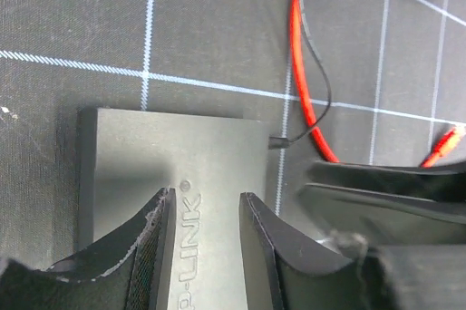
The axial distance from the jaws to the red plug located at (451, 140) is 172 mm.
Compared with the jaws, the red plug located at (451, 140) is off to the right.
